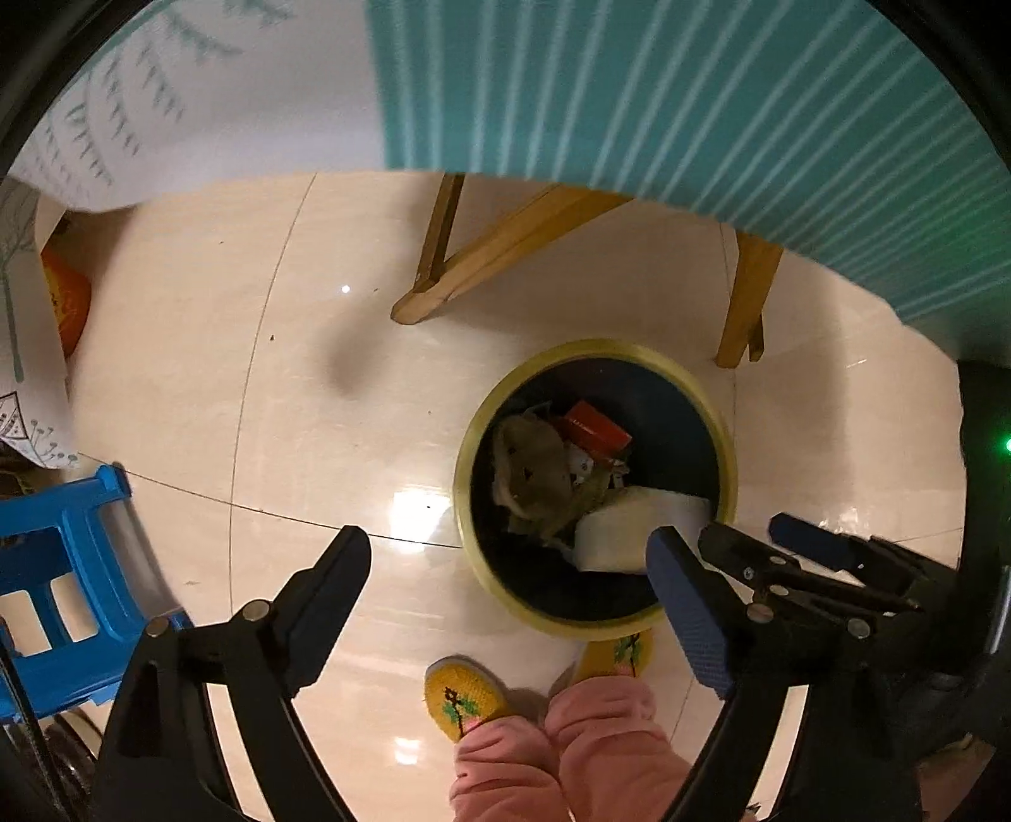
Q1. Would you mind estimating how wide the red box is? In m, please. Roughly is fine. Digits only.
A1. 0.04

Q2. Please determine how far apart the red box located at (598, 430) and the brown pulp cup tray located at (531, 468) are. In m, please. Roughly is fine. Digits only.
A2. 0.08

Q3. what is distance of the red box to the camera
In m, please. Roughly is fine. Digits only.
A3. 0.41

